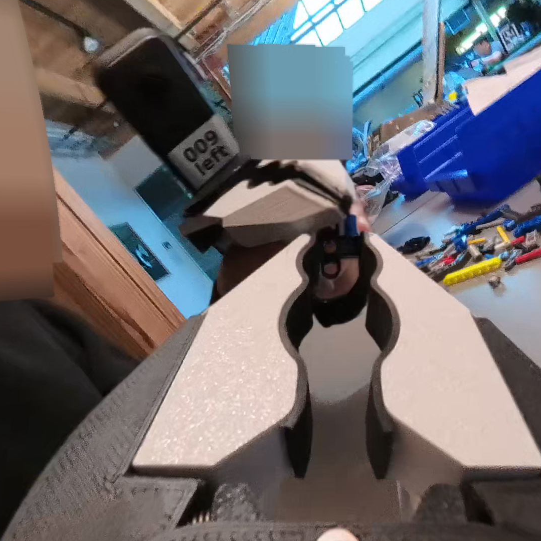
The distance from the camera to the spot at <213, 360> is 8 centimeters.
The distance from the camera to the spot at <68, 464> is 7 centimeters.
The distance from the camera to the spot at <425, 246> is 50 centimeters.
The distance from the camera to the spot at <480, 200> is 48 centimeters.
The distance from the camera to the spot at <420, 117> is 161 centimeters.
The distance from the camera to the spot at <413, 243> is 51 centimeters.
